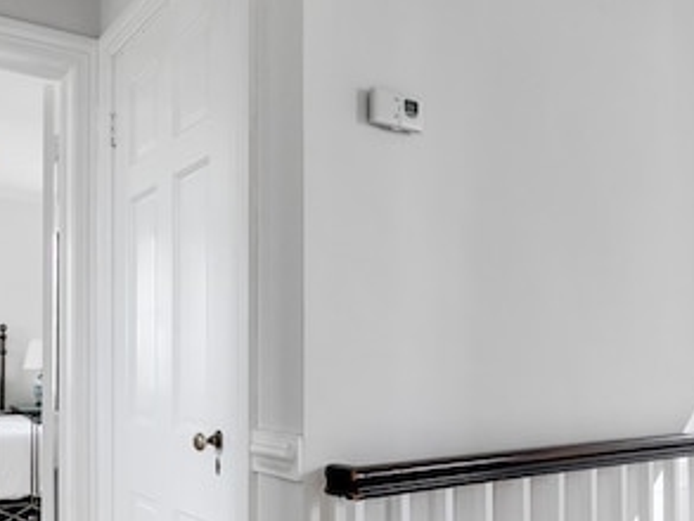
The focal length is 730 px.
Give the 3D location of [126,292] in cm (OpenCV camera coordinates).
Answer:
(-69, 10, 222)

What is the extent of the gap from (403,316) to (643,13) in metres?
1.29

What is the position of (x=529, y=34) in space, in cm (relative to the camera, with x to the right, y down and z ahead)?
(44, -56, 201)

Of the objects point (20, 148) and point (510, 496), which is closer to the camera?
point (510, 496)

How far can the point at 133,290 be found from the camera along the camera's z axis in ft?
7.16

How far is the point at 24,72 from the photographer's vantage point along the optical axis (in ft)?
7.73

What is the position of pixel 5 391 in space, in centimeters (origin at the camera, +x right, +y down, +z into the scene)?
(-298, 114, 597)

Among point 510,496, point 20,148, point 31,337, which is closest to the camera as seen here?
point 510,496

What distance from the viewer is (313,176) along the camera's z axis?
1.52 metres

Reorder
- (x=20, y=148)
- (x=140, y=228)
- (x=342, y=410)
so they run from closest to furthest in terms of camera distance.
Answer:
(x=342, y=410)
(x=140, y=228)
(x=20, y=148)

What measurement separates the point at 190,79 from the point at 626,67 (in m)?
1.22

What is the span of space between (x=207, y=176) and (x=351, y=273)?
0.52 meters

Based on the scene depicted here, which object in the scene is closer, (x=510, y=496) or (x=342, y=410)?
(x=342, y=410)

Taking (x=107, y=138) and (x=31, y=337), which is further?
(x=31, y=337)

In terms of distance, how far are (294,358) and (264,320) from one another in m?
0.14

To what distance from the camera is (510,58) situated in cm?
196

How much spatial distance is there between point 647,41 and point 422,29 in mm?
899

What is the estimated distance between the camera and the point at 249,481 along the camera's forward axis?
1.59 m

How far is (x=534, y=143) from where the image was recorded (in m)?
1.98

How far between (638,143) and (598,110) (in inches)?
7.7

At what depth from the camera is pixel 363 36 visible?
1.64m

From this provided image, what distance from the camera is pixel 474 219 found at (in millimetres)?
1818

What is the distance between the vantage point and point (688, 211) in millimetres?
2409
